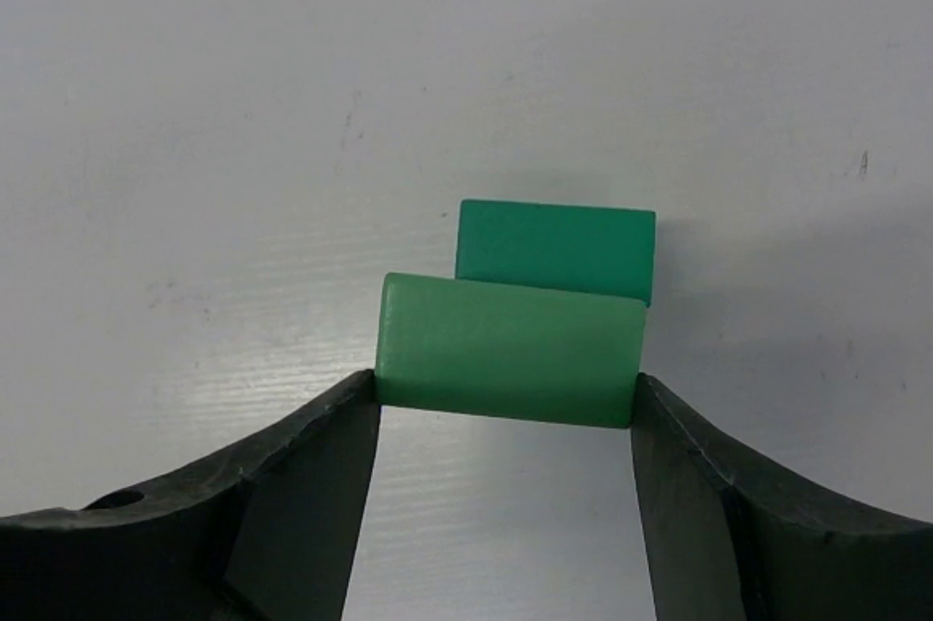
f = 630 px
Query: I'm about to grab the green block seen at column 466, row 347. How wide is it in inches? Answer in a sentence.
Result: The breadth of the green block seen at column 466, row 347 is about 1 in.
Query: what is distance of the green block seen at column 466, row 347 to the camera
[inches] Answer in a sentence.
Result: Measured from the camera, the green block seen at column 466, row 347 is 5 in away.
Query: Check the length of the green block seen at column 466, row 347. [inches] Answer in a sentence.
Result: At its longest, the green block seen at column 466, row 347 measures roughly 2 in.
